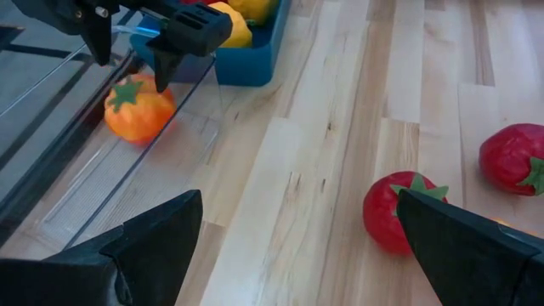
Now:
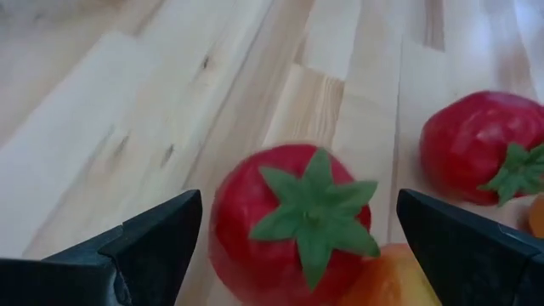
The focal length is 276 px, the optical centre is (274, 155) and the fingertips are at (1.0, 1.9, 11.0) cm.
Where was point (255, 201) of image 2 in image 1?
[389, 200]
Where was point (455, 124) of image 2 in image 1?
[498, 147]
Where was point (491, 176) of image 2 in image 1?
[524, 177]
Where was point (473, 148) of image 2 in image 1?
[510, 161]
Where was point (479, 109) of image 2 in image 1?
[513, 137]
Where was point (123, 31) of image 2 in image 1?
[280, 116]
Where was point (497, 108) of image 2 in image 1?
[524, 136]
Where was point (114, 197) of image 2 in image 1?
[302, 212]
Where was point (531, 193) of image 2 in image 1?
out of view
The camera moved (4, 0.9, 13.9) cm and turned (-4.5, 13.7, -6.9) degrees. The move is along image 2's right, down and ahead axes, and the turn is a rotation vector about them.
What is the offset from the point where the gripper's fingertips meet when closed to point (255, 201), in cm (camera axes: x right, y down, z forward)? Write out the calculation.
In image 1: (389, 200)
Lens distortion: small
With the camera's turn undone = (389, 200) rotated by (4.5, -13.7, 6.9) degrees = (312, 184)
Parallax in x = 312 - 255 = 57 px
Pixels from centre = 312 - 274 = 38 px
Depth = (focal length * move right - pixels from centre * move ahead) / parallax = (276 * 4 - 38 * 13.9) / 57 = (1104 - 528.2) / 57 = 575.8 / 57 = 10.1 cm
Right of the camera = (x - centre x) * depth / focal length = (255 - 274) * 10.1 / 276 = -0.7 cm
Down from the camera = (y - centre y) * depth / focal length = (201 - 155) * 10.1 / 276 = 1.7 cm
From the fingertips = (right, down, depth) - fingertips = (-0.7, 1.7, 10.1) - (1.0, 1.9, 11.0) = (-1.7, -0.2, -0.9) cm
Between the fingers? yes
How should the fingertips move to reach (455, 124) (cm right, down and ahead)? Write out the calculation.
In image 1: (498, 147)
Lens distortion: small
With the camera's turn undone = (498, 147) rotated by (4.5, -13.7, 6.9) degrees = (406, 147)
Parallax in x = 406 - 455 = -49 px
Pixels from centre = 406 - 274 = 132 px
Depth = (focal length * move right - pixels from centre * move ahead) / parallax = (276 * 4 - 132 * 13.9) / (-49) = (1104 - 1834.8) / (-49) = -730.8 / (-49) = 14.9 cm
Right of the camera = (x - centre x) * depth / focal length = (455 - 274) * 14.9 / 276 = 9.8 cm
Down from the camera = (y - centre y) * depth / focal length = (124 - 155) * 14.9 / 276 = -1.7 cm
From the fingertips = (right, down, depth) - fingertips = (9.8, -1.7, 14.9) - (1.0, 1.9, 11.0) = (8.8, -3.6, 3.9) cm
Between the fingers? no
